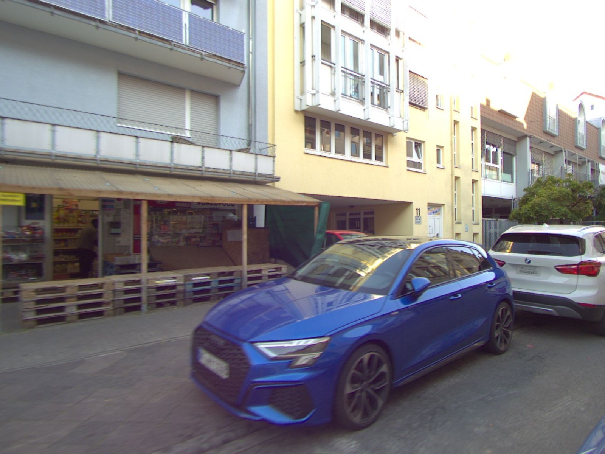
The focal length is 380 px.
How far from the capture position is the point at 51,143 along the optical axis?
778cm

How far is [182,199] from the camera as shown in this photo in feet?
23.6

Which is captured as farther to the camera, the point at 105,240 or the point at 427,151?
the point at 427,151

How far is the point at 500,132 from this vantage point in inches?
928

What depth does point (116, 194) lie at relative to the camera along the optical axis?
6494mm

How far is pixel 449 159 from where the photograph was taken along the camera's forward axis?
60.0ft

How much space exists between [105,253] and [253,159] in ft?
15.3

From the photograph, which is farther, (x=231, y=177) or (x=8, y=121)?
(x=231, y=177)

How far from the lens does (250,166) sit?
10.3 m

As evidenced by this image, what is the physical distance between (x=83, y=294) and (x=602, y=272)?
8156mm

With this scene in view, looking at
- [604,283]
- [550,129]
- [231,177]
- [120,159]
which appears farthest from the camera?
[550,129]

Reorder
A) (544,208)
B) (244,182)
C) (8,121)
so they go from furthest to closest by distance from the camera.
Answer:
(544,208), (244,182), (8,121)

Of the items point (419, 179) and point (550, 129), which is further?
point (550, 129)

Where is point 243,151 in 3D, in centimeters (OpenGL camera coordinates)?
(-157, 196, -1022)

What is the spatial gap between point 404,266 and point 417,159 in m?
12.4

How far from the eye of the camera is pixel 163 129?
10.1 m

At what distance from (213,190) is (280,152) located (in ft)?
14.2

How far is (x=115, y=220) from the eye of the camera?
951 centimetres

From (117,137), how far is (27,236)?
102 inches

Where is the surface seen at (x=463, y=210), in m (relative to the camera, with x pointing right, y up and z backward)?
(8.37, 0.83, -19.03)

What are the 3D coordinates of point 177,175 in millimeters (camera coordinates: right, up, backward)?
(-3245, 1293, -9936)

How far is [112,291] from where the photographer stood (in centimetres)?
651

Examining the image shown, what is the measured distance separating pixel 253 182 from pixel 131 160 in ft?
11.3
